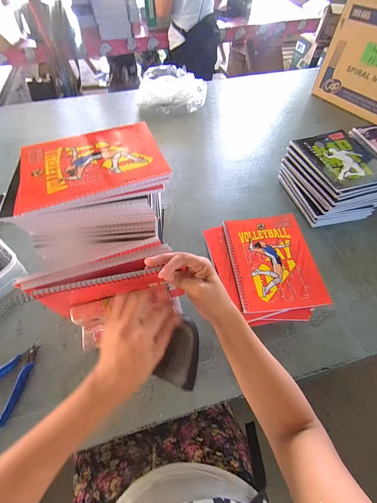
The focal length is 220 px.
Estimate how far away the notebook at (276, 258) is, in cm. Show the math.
Endpoints: (266, 217), (289, 310)
True span ≈ 17.9 cm
Span in the image = √((289 − 266)² + (310 − 217)²) = 96 px
Distance from the camera = focal length × true span / span in the image = 220 × 17.9 / 96 = 41.0 cm
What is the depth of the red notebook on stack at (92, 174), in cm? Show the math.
Endpoints: (14, 202), (170, 168)
True span ≈ 23.5 cm
Span in the image = √((170 − 14)² + (202 − 168)²) = 160 px
Distance from the camera = focal length × true span / span in the image = 220 × 23.5 / 160 = 32.3 cm
